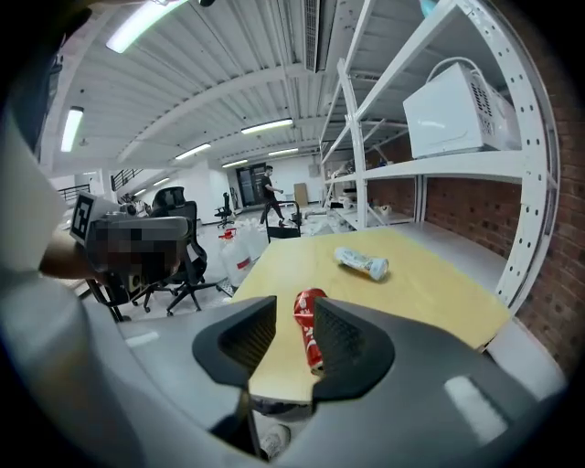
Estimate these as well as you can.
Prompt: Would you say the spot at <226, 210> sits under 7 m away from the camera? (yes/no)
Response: Yes.

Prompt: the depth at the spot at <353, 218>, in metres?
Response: 1.33 m.

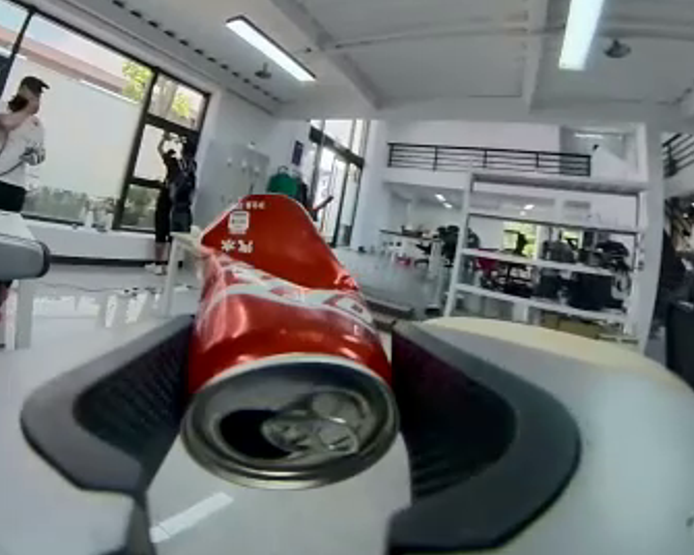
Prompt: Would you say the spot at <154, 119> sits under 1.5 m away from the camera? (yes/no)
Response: No.

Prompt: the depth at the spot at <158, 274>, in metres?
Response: 3.31 m.

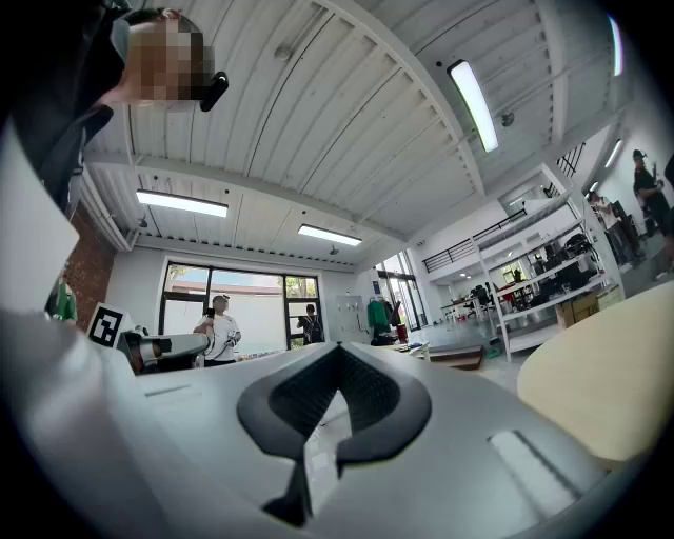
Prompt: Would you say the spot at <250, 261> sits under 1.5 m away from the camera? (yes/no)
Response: No.

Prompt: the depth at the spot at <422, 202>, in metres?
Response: 2.55 m.

